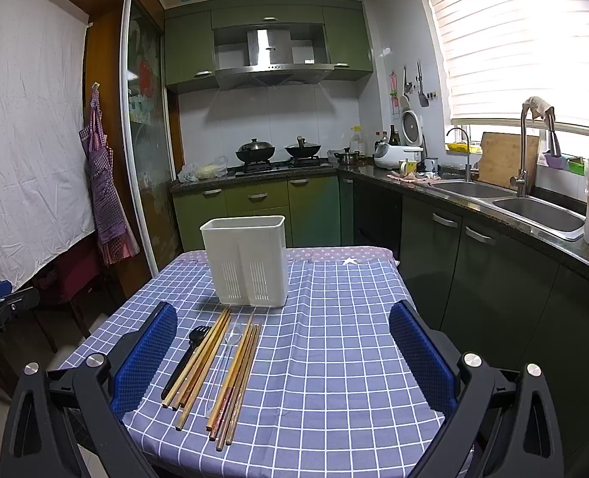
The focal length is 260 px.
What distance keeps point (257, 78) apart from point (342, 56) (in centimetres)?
74.5

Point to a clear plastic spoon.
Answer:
(233, 337)

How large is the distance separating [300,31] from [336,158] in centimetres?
125.6

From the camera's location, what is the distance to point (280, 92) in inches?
85.09

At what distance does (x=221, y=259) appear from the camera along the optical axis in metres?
0.45

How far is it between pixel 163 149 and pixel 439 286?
1959 millimetres

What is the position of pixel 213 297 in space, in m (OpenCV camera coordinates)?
(-0.168, 0.122, 0.519)

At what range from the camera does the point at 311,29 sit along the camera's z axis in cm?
175.4

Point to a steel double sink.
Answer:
[537,207]

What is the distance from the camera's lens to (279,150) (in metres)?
2.33

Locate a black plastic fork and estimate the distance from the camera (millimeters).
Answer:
[196, 338], 384 millimeters

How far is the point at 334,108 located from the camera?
7.527 feet

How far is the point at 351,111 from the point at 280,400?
258.4cm

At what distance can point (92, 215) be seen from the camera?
115.5 cm

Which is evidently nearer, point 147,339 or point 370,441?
point 147,339

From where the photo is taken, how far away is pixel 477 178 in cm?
111.0

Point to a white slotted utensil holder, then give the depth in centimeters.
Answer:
[248,262], 44.4 centimeters

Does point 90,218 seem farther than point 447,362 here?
Yes

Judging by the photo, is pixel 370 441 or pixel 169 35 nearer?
pixel 370 441

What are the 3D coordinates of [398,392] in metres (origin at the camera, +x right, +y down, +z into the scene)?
(0.132, 0.191, 0.267)

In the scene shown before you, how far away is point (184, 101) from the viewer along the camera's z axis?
6.652 feet
